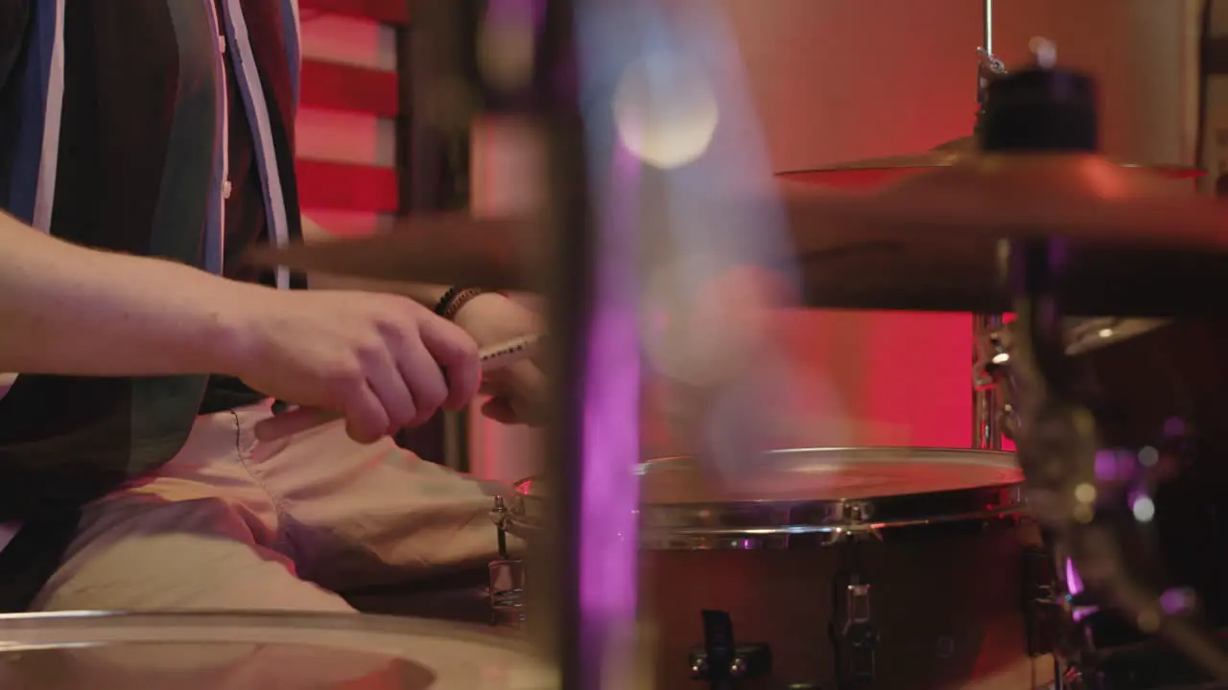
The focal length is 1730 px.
direct distance the drum shell located at <824, 537>–the drumstick located at <324, 416> ... 13 inches.
farther target (the drumstick located at <324, 416>, the khaki pants located at <272, 525>) ... The khaki pants.
more remote of the point at <585, 344> and the chrome drum hoop located at <805, 511> ... The chrome drum hoop located at <805, 511>.
direct distance the chrome drum hoop located at <805, 511>–the white drumhead located at <819, 474> ... 11 inches.
the drum shell located at <824, 537> depth value ... 46 inches.
the white drumhead located at <819, 474> z-depth ... 56 inches.
the point at <1057, 208> depth value ... 31 inches.
the point at <592, 480> distance to camera ... 27 inches.
